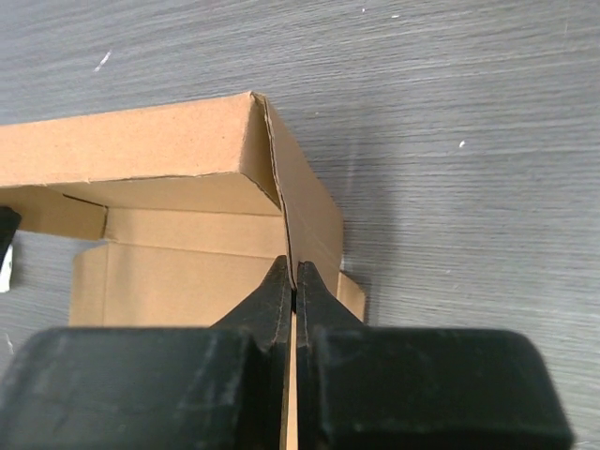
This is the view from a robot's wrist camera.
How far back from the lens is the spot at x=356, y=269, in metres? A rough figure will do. 0.23 metres
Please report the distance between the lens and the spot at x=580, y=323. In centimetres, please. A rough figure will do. 18 centimetres
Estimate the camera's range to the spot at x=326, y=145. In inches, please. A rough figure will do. 9 inches
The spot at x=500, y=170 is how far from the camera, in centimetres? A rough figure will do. 20 centimetres
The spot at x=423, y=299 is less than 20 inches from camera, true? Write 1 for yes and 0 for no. 1
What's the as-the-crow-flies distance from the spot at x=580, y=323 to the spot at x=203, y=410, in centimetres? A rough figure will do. 22 centimetres
